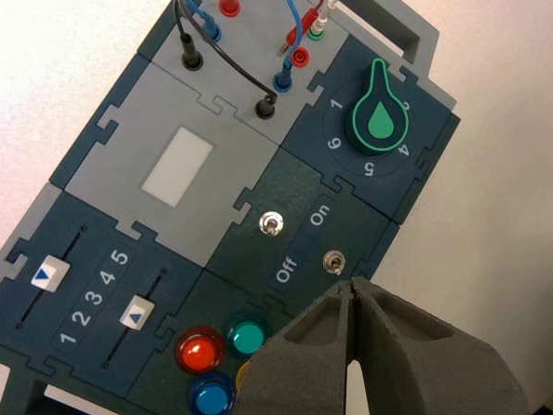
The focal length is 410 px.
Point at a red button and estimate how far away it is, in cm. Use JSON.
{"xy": [200, 352], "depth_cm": 26.2}
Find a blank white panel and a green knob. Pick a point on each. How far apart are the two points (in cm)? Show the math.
Blank white panel: pixel (177, 167), depth ~ 26.5 cm
Green knob: pixel (379, 119), depth ~ 27.7 cm
Difference across the image ~ 13.9 cm
Depth difference = 27.7 - 26.5 = 1.2 cm
Distance = sqrt(difference across the image**2 + depth difference**2) = sqrt(13.9**2 + 1.2**2) = 14.0 cm
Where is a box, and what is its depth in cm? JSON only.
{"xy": [211, 121], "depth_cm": 27.0}
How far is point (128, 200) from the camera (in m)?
0.259
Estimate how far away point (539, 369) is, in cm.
45.0
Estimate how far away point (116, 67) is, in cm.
32.9
